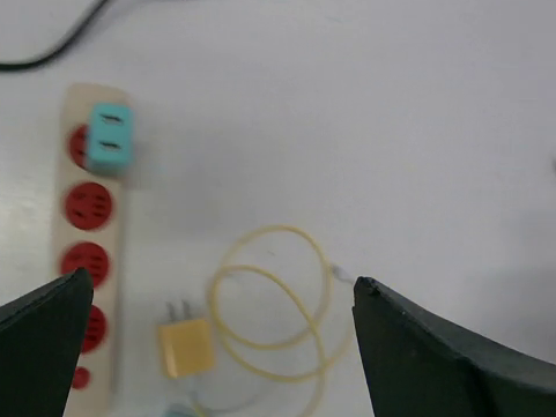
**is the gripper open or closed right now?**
open

**In this picture, how far from the camera is the strip at pixel 91,239, in inches? Round it. Tell me briefly.**
The strip at pixel 91,239 sits about 13 inches away.

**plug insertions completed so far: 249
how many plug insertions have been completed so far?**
249 plug insertions have been completed so far.

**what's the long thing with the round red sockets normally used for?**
powering several devices at once

**Which object lies further away from the lens, the point at 163,252 or the point at 528,15? Tell me briefly.**
Probably the point at 528,15.

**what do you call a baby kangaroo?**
a joey

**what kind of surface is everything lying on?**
a plain whitish flat surface

**Looking at this photo, what's the depth of the plug at pixel 112,139, in inches? Round it. Tell me briefly.**
It's 12 inches away.

**What's the depth to the point at 375,392, in inches? Round it. Tell me briefly.**
The camera is 5 inches from the point at 375,392.

